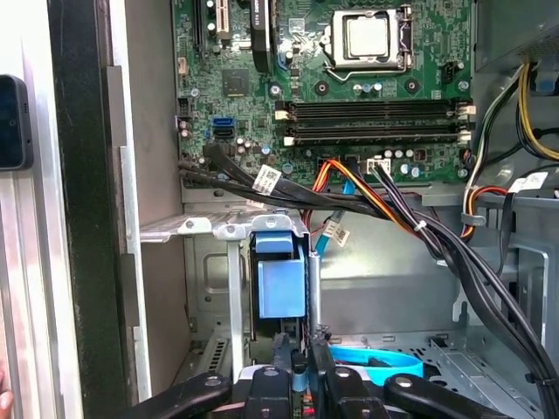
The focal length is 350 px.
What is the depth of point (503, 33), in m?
0.257
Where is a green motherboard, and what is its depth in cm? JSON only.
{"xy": [220, 83], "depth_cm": 28.4}
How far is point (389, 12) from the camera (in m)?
0.278
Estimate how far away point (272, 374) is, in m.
0.114
